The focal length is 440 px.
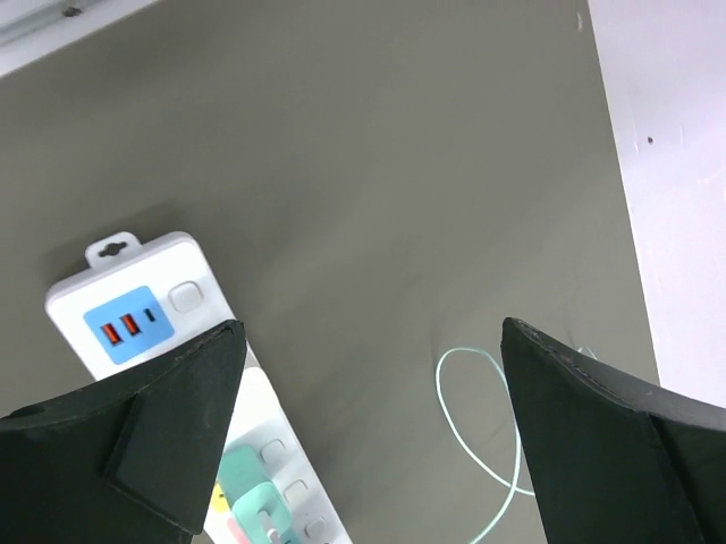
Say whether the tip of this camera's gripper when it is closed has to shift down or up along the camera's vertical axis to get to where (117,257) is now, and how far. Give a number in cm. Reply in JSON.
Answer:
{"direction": "up", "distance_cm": 2.7}

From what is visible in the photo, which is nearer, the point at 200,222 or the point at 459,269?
the point at 200,222

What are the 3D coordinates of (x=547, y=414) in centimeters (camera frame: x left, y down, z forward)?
(-4.4, 3.5, 10.9)

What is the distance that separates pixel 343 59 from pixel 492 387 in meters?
0.34

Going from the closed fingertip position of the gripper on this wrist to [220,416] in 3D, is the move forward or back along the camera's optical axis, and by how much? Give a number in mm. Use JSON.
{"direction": "back", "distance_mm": 22}

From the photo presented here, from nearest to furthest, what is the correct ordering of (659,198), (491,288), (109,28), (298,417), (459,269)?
(109,28), (298,417), (459,269), (491,288), (659,198)

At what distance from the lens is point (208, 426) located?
117 millimetres

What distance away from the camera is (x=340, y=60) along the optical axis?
29.8 cm

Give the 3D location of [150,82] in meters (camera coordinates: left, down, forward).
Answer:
(0.120, -0.105, 0.242)

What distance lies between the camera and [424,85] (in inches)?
13.31

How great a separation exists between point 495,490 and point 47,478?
52.9 cm

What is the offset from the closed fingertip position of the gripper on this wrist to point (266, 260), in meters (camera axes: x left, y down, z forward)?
(0.070, -0.028, 0.150)

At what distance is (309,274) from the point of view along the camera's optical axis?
12.56 inches

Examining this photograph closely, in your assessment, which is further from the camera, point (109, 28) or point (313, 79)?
point (313, 79)

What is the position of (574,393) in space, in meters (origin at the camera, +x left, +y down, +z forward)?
(-0.044, 0.026, 0.094)

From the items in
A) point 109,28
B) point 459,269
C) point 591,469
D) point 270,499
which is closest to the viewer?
point 591,469

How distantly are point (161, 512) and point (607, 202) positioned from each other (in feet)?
1.75

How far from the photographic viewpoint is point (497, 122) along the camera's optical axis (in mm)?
386

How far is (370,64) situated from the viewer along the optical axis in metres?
0.31

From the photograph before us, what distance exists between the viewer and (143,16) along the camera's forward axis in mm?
234

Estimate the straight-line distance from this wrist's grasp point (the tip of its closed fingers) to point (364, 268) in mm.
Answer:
195

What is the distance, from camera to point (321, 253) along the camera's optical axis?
0.32 metres

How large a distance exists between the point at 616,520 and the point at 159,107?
0.889 ft

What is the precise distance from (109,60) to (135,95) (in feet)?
0.06

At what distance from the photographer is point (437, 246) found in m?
0.38

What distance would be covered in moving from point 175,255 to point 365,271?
0.15 metres
